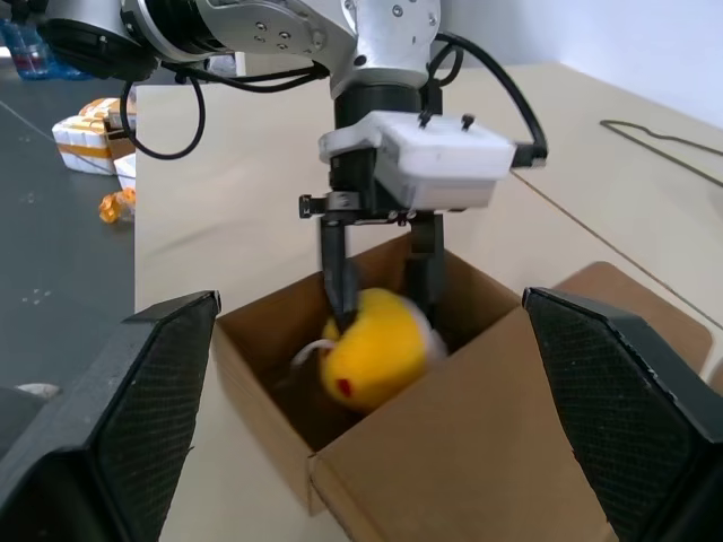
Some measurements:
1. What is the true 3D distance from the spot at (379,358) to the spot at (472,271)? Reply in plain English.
Estimated: 87 millimetres.
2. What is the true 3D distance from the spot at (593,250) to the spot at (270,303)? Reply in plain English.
Estimated: 311 millimetres.
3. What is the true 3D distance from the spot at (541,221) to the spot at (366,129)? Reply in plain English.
Estimated: 293 millimetres.
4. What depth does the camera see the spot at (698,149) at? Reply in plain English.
588 millimetres from the camera.
